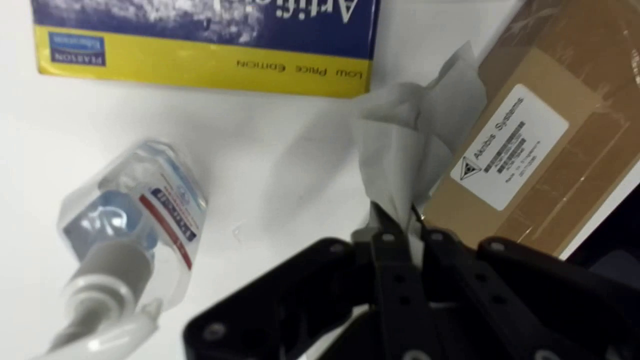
| depth of the crumpled whitish tissue near (x=400, y=145) | 15 cm |
| the point at (x=494, y=207) observed depth | 28 cm |
| the sanitizer pump bottle near (x=160, y=214) distance from lens | 19 cm |
| depth to the point at (x=419, y=259) | 12 cm |
| point-to-point distance the point at (x=419, y=259)–the crumpled whitish tissue near (x=400, y=145) | 5 cm |
